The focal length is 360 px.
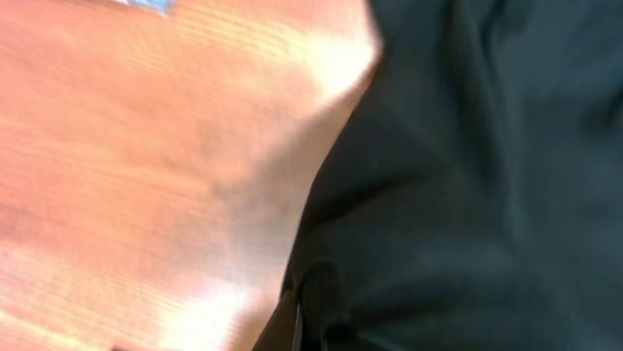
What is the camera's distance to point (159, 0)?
305mm

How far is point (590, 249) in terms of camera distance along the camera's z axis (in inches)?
12.68

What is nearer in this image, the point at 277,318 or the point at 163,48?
the point at 277,318

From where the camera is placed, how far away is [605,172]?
316 mm

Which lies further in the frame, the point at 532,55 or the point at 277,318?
the point at 532,55

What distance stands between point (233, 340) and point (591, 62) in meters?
0.420

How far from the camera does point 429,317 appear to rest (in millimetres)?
317

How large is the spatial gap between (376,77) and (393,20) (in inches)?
2.02

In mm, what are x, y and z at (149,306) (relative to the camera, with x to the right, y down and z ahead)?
(-164, 133, 357)

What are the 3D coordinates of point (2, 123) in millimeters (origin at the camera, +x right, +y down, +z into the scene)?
(-298, -50, 342)

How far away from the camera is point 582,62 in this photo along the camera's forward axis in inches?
12.20

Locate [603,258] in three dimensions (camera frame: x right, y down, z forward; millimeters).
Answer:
(266, 75, 322)

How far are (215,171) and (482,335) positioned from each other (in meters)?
0.288

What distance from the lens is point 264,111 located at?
0.330m

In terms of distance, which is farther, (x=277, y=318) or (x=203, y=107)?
(x=203, y=107)

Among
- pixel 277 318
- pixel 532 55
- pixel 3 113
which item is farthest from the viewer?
pixel 3 113

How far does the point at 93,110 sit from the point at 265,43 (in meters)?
0.176

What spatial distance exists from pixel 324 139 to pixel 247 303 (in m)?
0.179

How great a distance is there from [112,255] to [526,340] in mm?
402

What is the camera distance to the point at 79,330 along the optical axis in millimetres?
364

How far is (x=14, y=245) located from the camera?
0.356 m

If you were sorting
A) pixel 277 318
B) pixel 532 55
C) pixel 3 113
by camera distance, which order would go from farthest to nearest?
1. pixel 3 113
2. pixel 532 55
3. pixel 277 318

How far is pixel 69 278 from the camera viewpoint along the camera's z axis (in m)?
0.358
